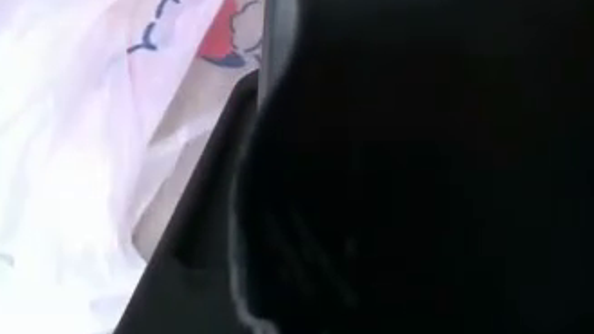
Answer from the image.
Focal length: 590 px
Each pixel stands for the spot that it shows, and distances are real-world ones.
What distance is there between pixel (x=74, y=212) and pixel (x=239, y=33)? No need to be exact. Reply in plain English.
The distance is about 10 centimeters.
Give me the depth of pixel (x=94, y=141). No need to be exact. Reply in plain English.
The depth is 24 centimeters.
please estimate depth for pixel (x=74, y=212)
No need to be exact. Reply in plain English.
Close to 23 centimeters.
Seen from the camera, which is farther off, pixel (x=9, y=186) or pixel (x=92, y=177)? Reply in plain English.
Probably pixel (x=92, y=177).
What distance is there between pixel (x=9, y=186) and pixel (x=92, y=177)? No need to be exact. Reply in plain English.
roughly 4 centimeters
